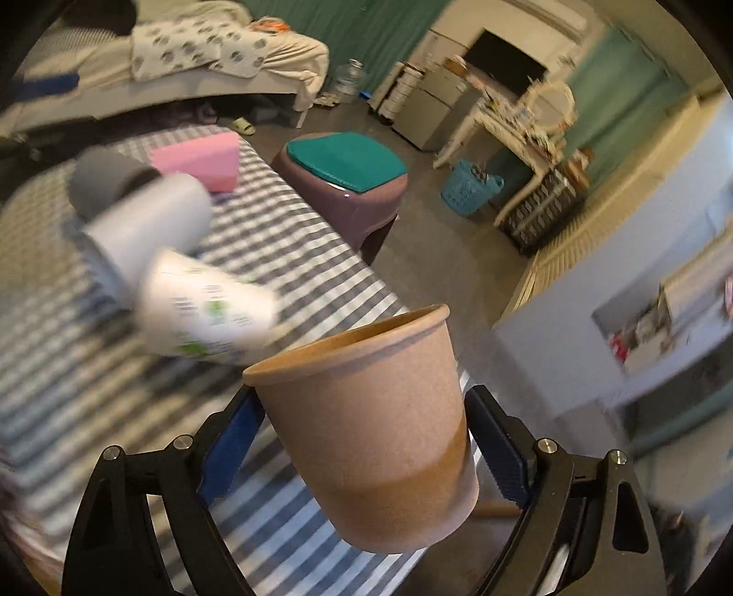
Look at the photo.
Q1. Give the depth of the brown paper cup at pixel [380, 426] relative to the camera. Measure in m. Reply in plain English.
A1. The brown paper cup at pixel [380, 426] sits about 0.08 meters away.

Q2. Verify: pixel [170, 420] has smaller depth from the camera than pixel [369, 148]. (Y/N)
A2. Y.

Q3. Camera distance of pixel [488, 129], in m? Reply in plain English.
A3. 1.72 meters.

